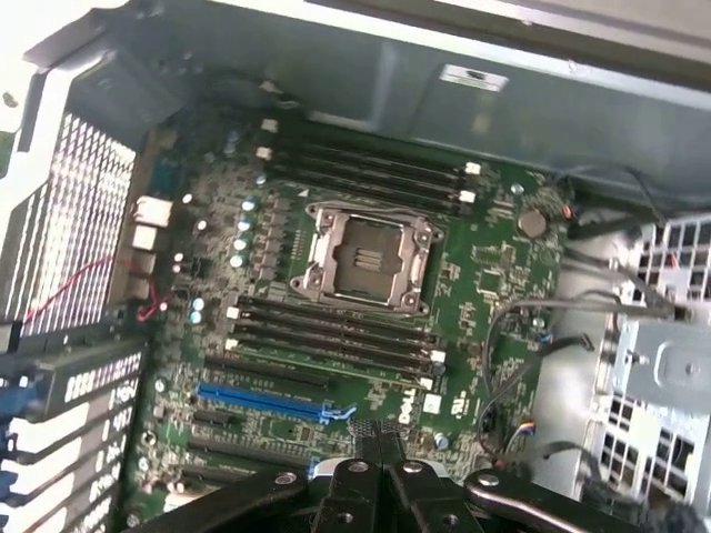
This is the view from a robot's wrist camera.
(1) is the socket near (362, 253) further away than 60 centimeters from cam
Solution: no
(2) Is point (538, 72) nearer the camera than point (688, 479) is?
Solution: yes
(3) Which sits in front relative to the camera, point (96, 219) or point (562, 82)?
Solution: point (562, 82)
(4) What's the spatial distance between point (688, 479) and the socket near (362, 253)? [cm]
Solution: 24.4 centimeters
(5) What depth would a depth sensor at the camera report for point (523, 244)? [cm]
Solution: 32.7 centimeters
